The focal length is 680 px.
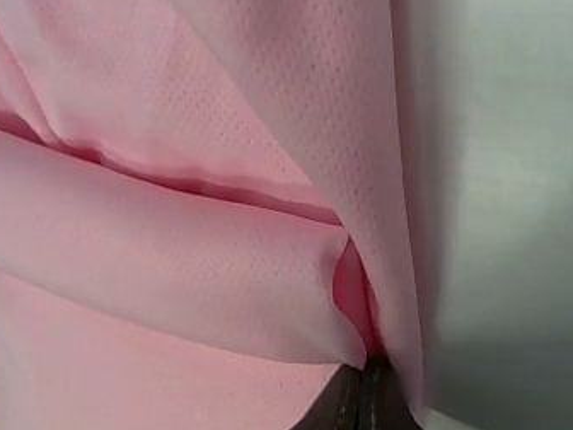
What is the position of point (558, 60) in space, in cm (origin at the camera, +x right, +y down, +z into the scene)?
(3.8, -2.2, 9.3)

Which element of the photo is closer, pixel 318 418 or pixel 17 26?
pixel 318 418

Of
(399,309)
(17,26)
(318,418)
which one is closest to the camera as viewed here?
(318,418)

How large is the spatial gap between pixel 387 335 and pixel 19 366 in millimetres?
178

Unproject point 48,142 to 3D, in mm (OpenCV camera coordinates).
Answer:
(-63, -19, 196)

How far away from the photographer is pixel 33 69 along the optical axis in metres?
0.184

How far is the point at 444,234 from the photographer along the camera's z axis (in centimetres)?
12.0

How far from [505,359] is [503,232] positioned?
2.7 cm

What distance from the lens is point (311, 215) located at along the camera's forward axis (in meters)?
0.143

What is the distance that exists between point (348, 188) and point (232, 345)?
0.056 meters

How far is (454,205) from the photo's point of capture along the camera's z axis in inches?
4.54

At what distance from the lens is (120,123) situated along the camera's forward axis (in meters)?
0.168

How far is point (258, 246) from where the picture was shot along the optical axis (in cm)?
14.3

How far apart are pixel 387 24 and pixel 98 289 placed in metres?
0.108

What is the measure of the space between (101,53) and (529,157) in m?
0.103

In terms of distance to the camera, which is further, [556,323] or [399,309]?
[399,309]

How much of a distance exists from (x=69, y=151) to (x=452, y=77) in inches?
4.75

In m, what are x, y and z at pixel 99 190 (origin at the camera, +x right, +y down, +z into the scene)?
(-0.045, -0.006, 0.177)

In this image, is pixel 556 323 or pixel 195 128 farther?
pixel 195 128

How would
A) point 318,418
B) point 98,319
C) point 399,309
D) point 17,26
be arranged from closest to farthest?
point 318,418 → point 399,309 → point 17,26 → point 98,319

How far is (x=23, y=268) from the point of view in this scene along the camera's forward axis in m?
0.206

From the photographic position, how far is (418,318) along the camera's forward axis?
0.134m

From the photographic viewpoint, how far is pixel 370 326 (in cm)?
14.0
